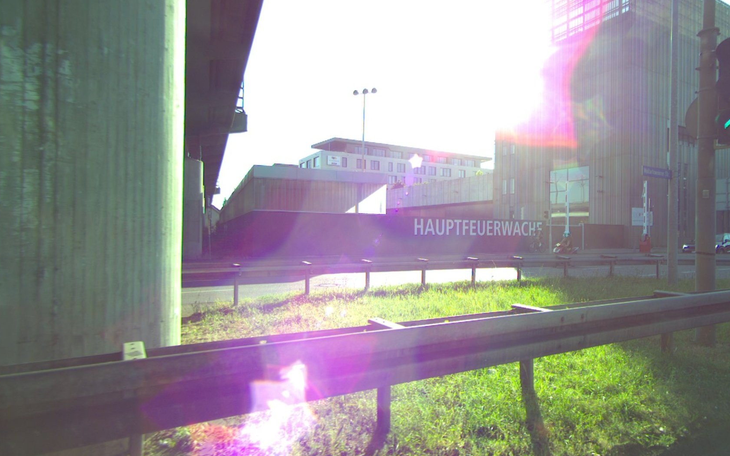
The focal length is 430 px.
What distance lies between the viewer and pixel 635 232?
39.6 meters

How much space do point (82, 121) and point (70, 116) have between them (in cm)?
6

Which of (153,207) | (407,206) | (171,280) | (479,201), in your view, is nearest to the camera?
(153,207)

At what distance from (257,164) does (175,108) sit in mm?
20985

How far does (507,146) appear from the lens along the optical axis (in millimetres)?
52213

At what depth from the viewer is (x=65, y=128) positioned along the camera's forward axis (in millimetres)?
2416

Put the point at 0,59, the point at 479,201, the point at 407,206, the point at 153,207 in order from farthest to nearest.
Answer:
the point at 407,206
the point at 479,201
the point at 153,207
the point at 0,59

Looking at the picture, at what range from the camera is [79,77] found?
2.44 m

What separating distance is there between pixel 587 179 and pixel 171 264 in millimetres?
46326

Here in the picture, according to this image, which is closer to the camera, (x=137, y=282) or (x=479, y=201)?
(x=137, y=282)

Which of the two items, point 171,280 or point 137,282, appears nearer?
point 137,282

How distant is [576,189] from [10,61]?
5382cm

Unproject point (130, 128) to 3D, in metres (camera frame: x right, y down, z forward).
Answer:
(-1.41, -0.58, 2.64)

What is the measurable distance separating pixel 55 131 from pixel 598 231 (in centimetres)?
4206

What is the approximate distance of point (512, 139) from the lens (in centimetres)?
5120

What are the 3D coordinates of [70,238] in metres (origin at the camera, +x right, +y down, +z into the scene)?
(-1.62, 0.05, 2.43)

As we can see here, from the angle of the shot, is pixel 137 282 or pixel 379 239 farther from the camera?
pixel 379 239

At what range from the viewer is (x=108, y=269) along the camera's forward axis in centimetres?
254

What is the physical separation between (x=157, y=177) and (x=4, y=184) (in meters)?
0.75

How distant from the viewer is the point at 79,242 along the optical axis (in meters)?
2.45

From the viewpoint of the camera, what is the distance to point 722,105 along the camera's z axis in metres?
4.65

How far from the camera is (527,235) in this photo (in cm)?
3265

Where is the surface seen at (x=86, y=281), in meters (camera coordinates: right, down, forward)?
(-1.56, 0.29, 2.48)
